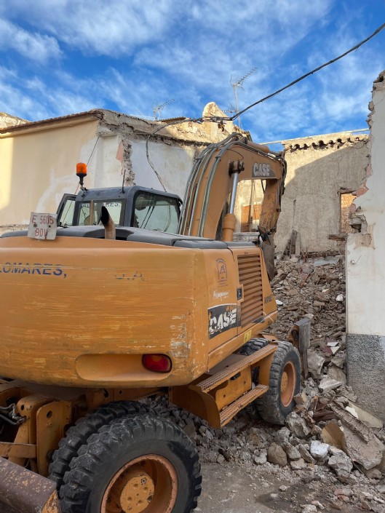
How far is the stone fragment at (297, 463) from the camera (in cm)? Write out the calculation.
Endpoints: (289, 464), (306, 464)
Actual span ~ 16.0 cm
Apparent span = 306 - 289 = 17 px
Focal length ~ 400 px
Distance from the camera = focal length * actual span / apparent span = 400 * 16.0 / 17 = 376.5 cm
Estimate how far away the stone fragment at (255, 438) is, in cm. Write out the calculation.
Endpoints: (256, 427), (256, 446)
Actual span ~ 19.6 cm
Apparent span = 446 - 427 = 19 px
Distance from the camera = focal length * actual span / apparent span = 400 * 19.6 / 19 = 412.6 cm
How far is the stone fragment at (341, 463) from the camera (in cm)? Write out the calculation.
Endpoints: (331, 455), (349, 475)
Actual span ~ 26.7 cm
Apparent span = sqrt((349 - 331)**2 + (475 - 455)**2) = 27 px
Distance from the camera = focal length * actual span / apparent span = 400 * 26.7 / 27 = 395.6 cm
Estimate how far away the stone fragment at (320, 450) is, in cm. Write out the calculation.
Endpoints: (319, 441), (319, 460)
Actual span ~ 19.7 cm
Apparent span = 460 - 441 = 19 px
Distance from the camera = focal length * actual span / apparent span = 400 * 19.7 / 19 = 414.7 cm
